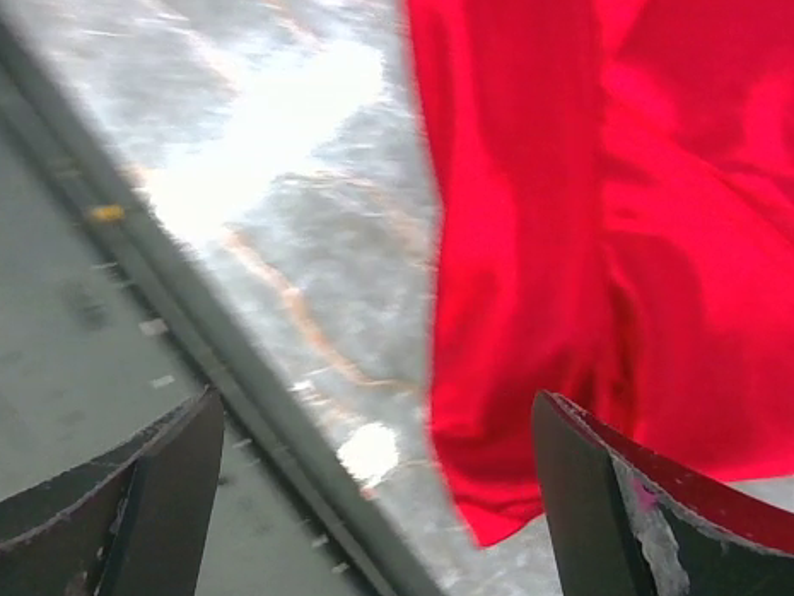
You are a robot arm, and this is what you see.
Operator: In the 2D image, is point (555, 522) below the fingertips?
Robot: Yes.
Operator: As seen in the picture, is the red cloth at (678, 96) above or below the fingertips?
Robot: Above.
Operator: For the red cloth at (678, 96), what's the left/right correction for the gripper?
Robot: Right 90 millimetres.
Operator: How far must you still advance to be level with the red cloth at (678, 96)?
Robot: About 96 millimetres.
